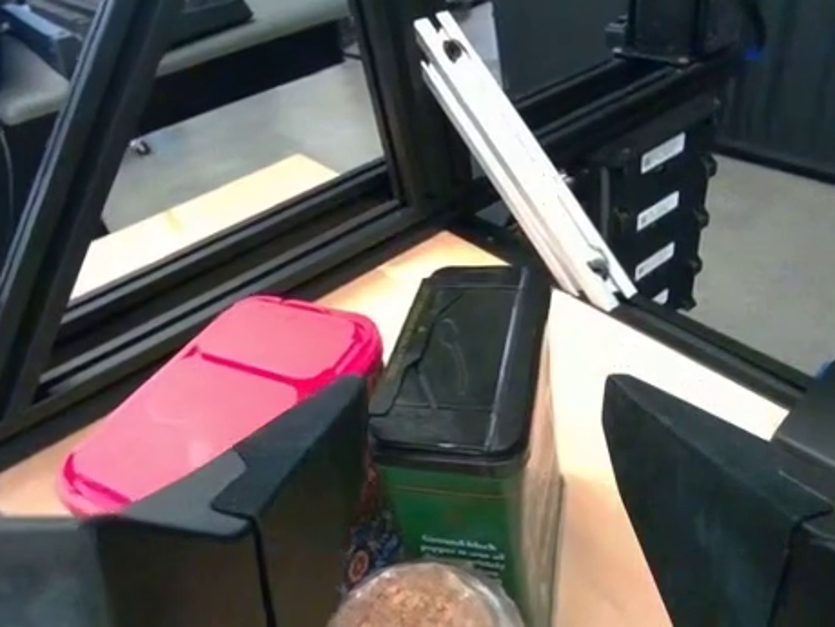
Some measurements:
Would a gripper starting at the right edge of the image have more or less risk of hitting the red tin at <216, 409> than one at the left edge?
less
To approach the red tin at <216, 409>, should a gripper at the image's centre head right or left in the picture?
left
